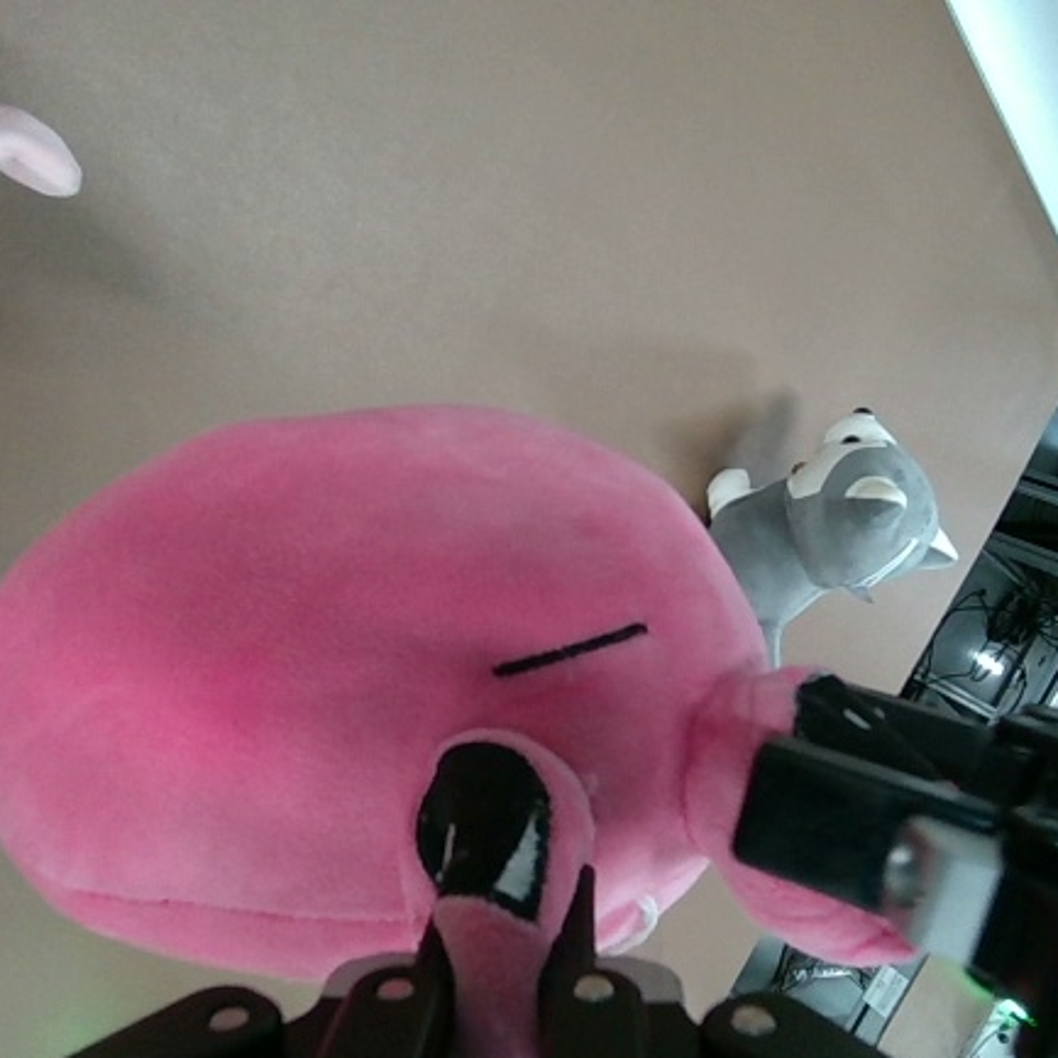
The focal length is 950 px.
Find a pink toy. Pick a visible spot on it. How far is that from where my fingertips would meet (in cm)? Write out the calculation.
Where the fingertips would meet: pixel (517, 955), depth ~ 16.4 cm
Pink toy: pixel (235, 678), depth ~ 17.5 cm
Ahead = object depth - fingertip depth = 17.5 - 16.4 = 1.1 cm
Right of the fingertips ~ -5.3 cm
Down from the fingertips ~ -4.7 cm
Straight-line distance = sqrt(ahead**2 + right**2 + down**2) = sqrt(1.1**2 + (-5.3)**2 + (-4.7)**2) = 7.2 cm
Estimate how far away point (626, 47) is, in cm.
54.2
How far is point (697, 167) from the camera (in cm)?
60.9
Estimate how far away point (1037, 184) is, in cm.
86.4
